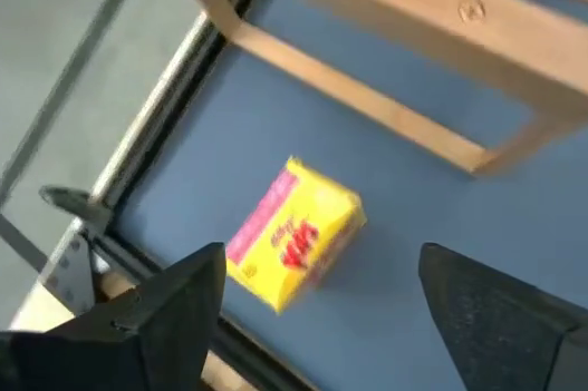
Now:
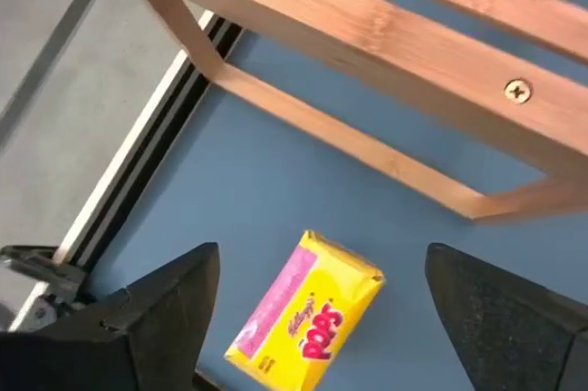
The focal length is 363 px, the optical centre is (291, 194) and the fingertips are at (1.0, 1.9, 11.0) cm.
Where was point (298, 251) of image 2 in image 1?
[283, 173]
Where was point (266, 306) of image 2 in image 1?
[252, 220]
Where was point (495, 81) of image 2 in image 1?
[451, 2]
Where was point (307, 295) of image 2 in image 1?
[288, 212]
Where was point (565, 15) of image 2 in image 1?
out of view
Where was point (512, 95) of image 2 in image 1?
[467, 14]
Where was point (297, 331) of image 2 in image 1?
[279, 243]
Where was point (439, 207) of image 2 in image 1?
[439, 160]
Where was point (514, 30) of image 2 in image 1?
out of view
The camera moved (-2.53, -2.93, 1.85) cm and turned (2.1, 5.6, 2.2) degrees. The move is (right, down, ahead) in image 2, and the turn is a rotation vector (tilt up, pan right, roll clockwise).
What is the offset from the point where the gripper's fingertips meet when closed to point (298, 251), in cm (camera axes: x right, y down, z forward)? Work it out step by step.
In image 1: (283, 173)
Lens distortion: small
With the camera's turn undone = (283, 173) rotated by (-2.1, -5.6, -2.2) degrees = (247, 187)
Shift in y = 187 - 251 = -64 px
Pixels from centre = 187 - 194 = -7 px
Depth = (focal length × move down - pixels from centre × move ahead) / shift = (363 × (-2.93) - (-7) × 1.85) / (-64) = (-1063.59 - (-12.95)) / (-64) = -1050.64 / (-64) = 16.4 cm
Right of the camera = (x - centre x) × depth / focal length = (298 - 291) × 16.4 / 363 = 0.3 cm
Down from the camera = (y - centre y) × depth / focal length = (251 - 194) × 16.4 / 363 = 2.6 cm
From the fingertips = (right, down, depth) - fingertips = (0.3, 2.6, 16.4) - (1.0, 1.9, 11.0) = (-0.7, 0.7, 5.4) cm
Between the fingers? no
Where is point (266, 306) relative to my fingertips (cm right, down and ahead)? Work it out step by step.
In image 1: (252, 220)
Lens distortion: small
With the camera's turn undone = (252, 220) rotated by (-2.1, -5.6, -2.2) degrees = (217, 236)
Shift in y = 236 - 306 = -70 px
Pixels from centre = 236 - 194 = 42 px
Depth = (focal length × move down - pixels from centre × move ahead) / shift = (363 × (-2.93) - 42 × 1.85) / (-70) = (-1063.59 - 77.7) / (-70) = -1141.29 / (-70) = 16.3 cm
Right of the camera = (x - centre x) × depth / focal length = (266 - 291) × 16.3 / 363 = -1.1 cm
Down from the camera = (y - centre y) × depth / focal length = (306 - 194) × 16.3 / 363 = 5.0 cm
From the fingertips = (right, down, depth) - fingertips = (-1.1, 5.0, 16.3) - (1.0, 1.9, 11.0) = (-2.1, 3.1, 5.3) cm
Between the fingers? no
